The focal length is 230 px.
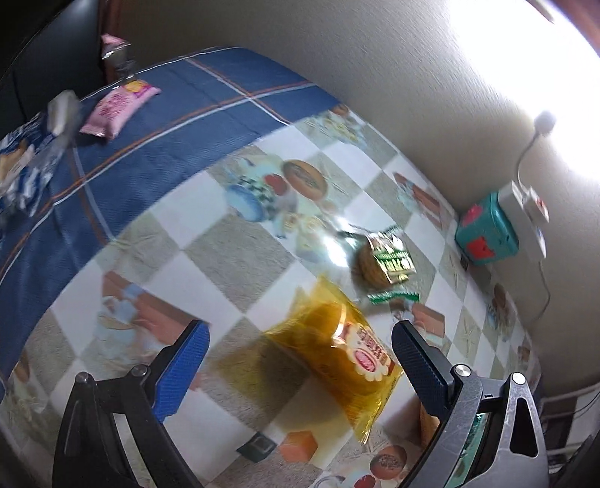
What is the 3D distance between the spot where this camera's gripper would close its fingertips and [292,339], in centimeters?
2.6

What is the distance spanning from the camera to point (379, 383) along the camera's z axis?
12.5 centimetres

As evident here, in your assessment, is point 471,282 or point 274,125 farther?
point 471,282

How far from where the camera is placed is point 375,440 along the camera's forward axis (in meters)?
0.15

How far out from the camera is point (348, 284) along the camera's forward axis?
19.4cm

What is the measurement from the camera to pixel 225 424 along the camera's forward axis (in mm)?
122

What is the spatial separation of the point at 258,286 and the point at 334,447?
146 mm

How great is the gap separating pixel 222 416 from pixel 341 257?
0.16 metres

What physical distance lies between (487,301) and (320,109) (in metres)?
0.39

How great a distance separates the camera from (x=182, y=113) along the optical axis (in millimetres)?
201

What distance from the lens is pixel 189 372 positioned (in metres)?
0.08

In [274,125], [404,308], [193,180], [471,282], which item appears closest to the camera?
[193,180]

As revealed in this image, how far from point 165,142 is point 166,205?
81mm

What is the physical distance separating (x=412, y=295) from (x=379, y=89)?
0.30 metres

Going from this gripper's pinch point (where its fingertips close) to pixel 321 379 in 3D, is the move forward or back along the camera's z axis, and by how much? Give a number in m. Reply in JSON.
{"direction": "forward", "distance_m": 0.026}

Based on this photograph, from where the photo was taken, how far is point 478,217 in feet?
0.80

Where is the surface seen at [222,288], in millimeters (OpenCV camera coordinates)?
(-54, 22, 157)

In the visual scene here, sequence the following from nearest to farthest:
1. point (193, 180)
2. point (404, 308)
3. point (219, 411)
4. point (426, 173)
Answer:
1. point (219, 411)
2. point (193, 180)
3. point (404, 308)
4. point (426, 173)

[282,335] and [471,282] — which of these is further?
[471,282]

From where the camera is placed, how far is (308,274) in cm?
18.4

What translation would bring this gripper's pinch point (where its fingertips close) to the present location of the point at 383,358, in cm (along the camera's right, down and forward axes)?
(5.6, 3.1, 0.4)

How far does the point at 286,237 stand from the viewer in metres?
0.19

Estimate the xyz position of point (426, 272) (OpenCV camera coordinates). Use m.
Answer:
(0.146, 0.017, 0.236)

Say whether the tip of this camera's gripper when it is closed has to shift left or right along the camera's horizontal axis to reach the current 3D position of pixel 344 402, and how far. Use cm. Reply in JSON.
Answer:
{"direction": "right", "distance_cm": 3.4}

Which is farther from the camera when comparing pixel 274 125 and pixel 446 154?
pixel 446 154

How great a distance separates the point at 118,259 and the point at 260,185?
13.7 cm

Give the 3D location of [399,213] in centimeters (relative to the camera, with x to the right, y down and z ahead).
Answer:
(12.0, -5.3, 25.4)
